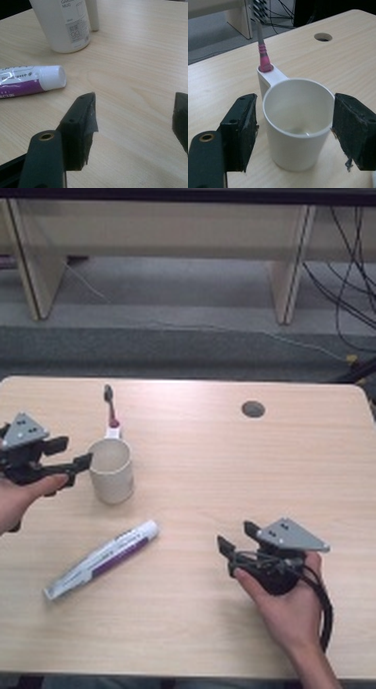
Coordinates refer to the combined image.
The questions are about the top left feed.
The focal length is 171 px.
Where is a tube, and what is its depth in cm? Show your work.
Pixel: (4, 83)
Opposite edges: (7, 68), (11, 96)
Span in pixels = √((11 − 7)² + (96 − 68)²) = 28 px
Real span ≈ 3.3 cm
Distance = focal length × real span ÷ span in pixels = 171 × 3.3 ÷ 28 = 20.2 cm
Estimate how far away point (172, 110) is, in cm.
16.7
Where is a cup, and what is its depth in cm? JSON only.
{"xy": [65, 23], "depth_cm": 23.6}
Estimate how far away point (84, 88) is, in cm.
20.6
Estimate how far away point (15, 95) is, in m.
0.197
